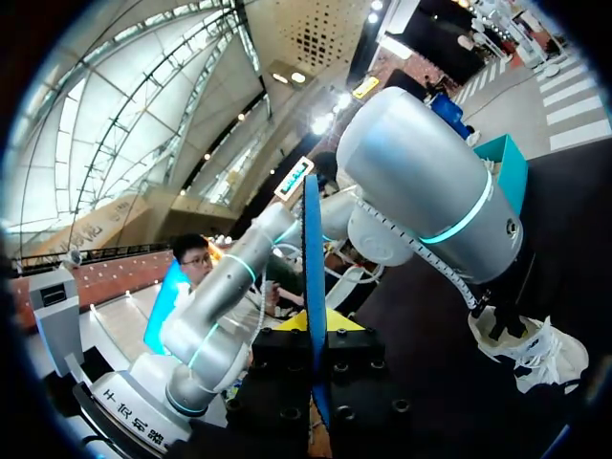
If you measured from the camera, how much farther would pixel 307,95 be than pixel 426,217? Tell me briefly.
The depth of pixel 307,95 exceeds that of pixel 426,217 by 5.38 meters.
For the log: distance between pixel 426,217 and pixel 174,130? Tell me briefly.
As the crow flies, pixel 426,217 to pixel 174,130 is 5.32 meters.
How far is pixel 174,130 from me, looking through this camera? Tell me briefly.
From where the picture was taken, pixel 174,130 is about 3.33 meters away.
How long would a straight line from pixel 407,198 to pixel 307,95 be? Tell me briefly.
Straight-line distance, pixel 407,198 to pixel 307,95: 7.11 meters.
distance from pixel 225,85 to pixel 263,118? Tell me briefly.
Between pixel 225,85 and pixel 263,118, the distance is 2.16 meters.
